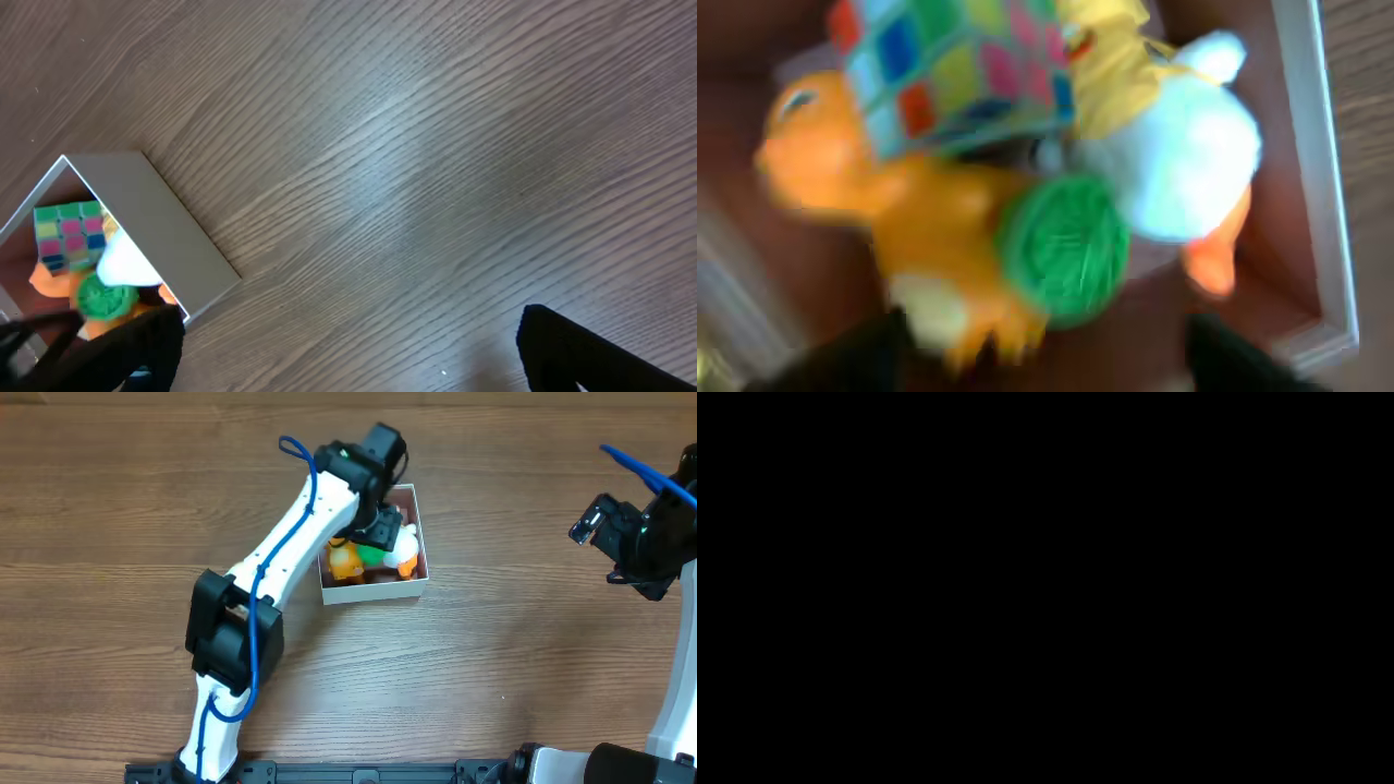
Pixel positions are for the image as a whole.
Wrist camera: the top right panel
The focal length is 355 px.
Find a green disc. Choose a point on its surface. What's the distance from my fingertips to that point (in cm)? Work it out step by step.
Where the fingertips would meet: at (1043, 322), depth ≈ 9.5 cm
Green disc: at (1062, 249), depth ≈ 13.8 cm
Forward = object depth − fingertip depth = 13.8 − 9.5 = 4.3 cm
Right of the fingertips ≈ 0.7 cm
Down from the fingertips ≈ -1.3 cm
Distance = √(forward² + right² + down²) = √(4.3² + 0.7² + (-1.3)²) = 4.5 cm
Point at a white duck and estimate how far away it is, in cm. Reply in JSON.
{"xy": [1175, 173], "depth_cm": 13.1}
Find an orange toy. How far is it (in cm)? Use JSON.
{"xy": [884, 207], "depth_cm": 14.2}
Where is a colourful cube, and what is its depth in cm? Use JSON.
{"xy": [958, 65], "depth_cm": 10.2}
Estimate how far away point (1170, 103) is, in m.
0.132
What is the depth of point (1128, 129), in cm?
13.8
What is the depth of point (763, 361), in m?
0.123
